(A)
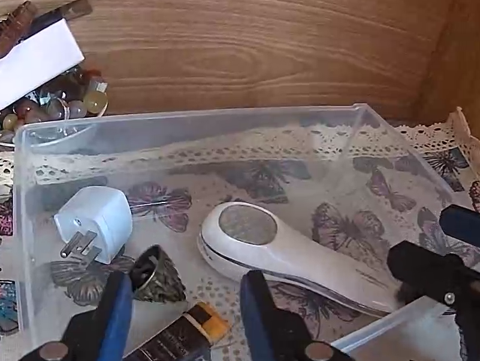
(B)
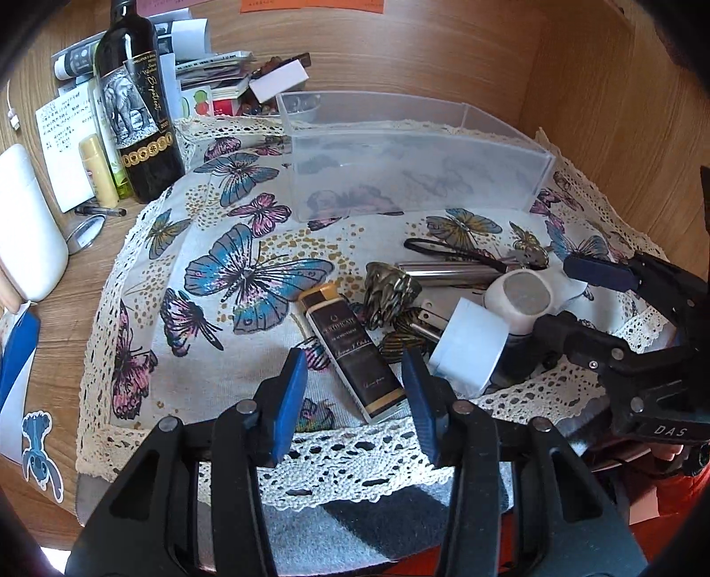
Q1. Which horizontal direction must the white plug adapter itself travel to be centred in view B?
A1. left

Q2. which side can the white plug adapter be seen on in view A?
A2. left

